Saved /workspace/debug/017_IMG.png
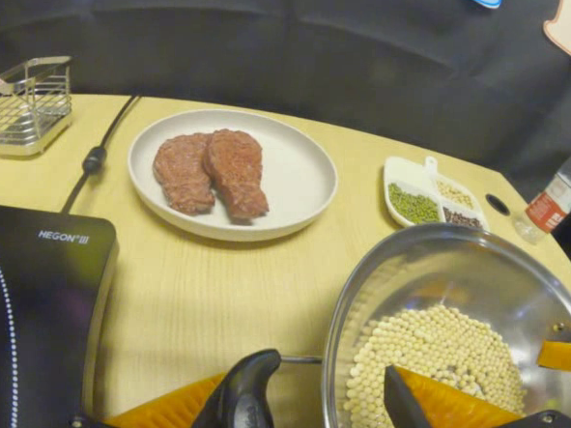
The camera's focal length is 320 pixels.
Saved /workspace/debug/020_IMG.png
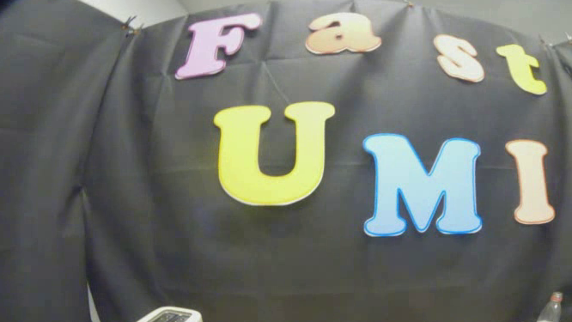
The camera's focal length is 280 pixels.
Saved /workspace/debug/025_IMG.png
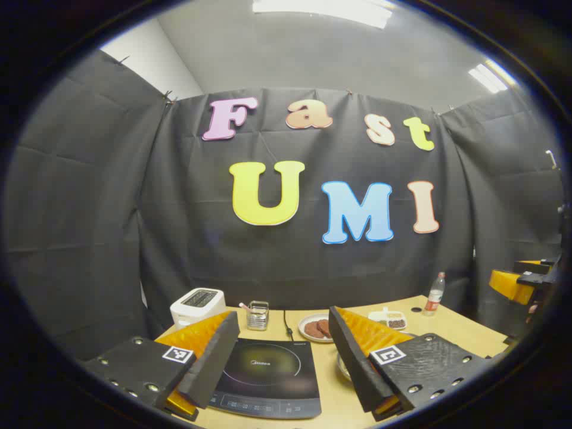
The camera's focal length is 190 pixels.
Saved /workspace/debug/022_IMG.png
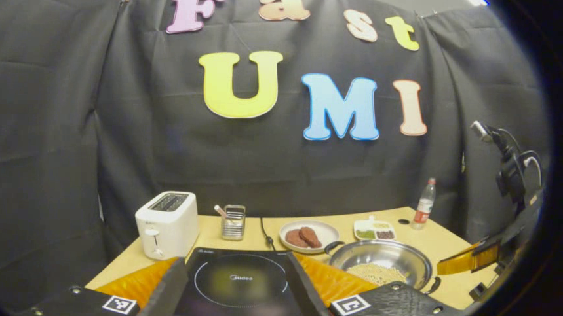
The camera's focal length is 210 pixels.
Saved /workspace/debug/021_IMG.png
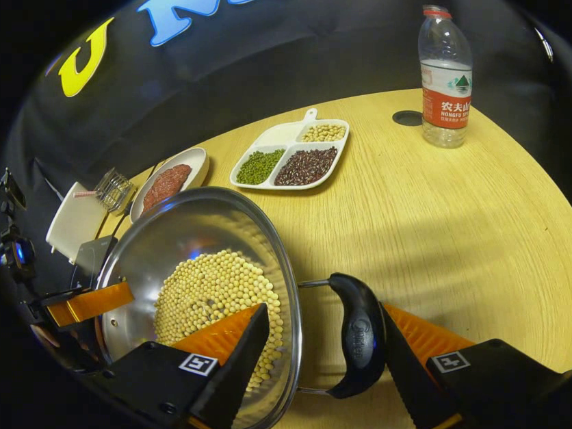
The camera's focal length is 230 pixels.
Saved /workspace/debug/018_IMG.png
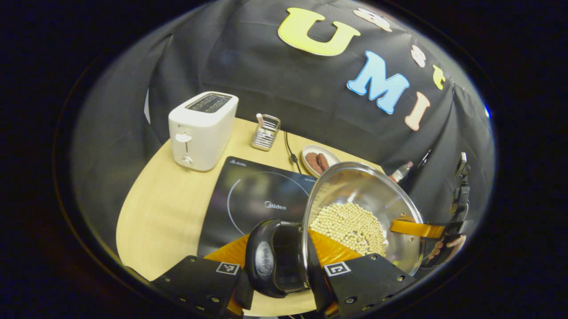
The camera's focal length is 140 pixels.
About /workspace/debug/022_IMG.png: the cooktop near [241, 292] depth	360 millimetres.
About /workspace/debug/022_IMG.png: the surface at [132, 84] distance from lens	692 millimetres.
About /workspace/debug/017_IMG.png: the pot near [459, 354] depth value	208 millimetres.
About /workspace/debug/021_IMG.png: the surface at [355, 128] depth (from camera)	318 millimetres.
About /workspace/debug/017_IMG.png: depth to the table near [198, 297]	211 millimetres.
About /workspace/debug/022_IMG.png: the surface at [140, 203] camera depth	782 millimetres.
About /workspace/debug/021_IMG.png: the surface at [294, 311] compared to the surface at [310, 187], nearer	The surface at [294, 311].
